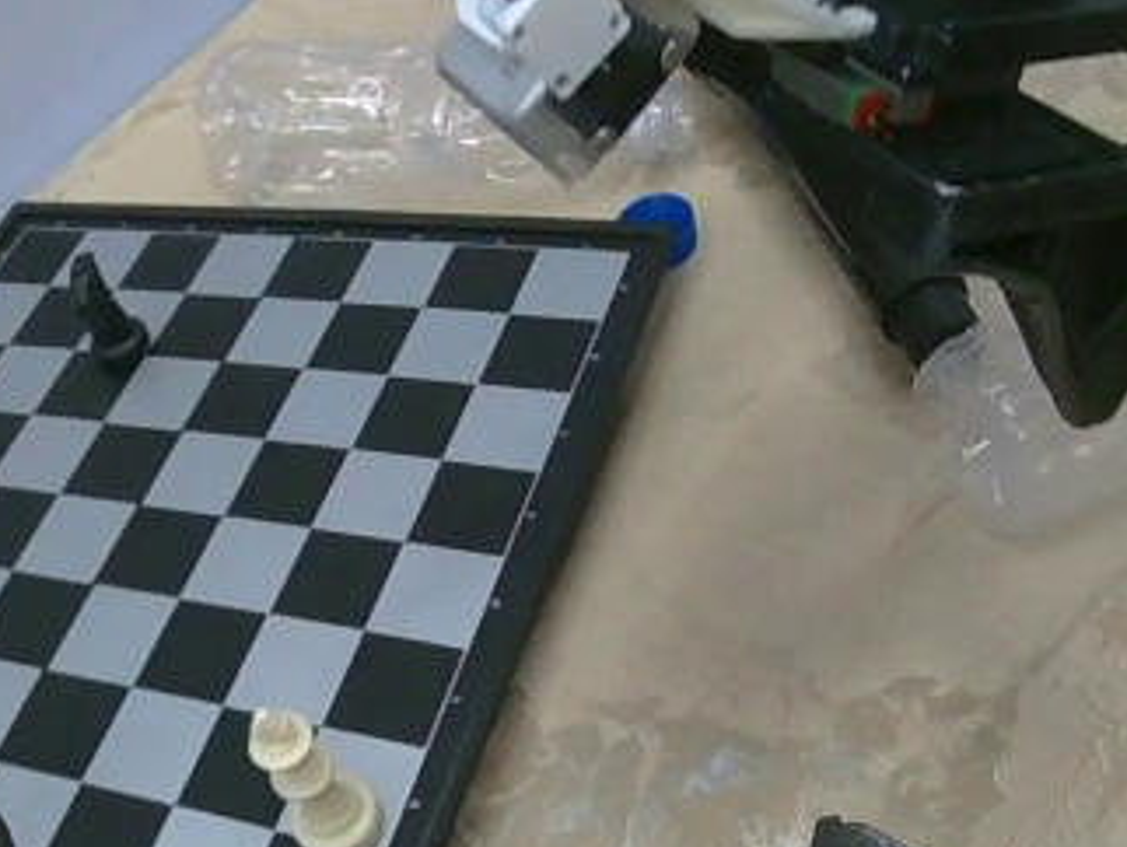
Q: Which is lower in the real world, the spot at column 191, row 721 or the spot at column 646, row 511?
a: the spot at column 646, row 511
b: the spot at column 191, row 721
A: a
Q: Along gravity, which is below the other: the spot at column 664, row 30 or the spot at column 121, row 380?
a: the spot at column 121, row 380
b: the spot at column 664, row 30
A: a
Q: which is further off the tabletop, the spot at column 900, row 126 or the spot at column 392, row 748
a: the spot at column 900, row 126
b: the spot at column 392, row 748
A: a
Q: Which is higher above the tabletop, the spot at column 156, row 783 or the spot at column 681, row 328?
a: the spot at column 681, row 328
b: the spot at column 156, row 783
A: b
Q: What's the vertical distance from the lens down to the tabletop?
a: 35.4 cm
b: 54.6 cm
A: a
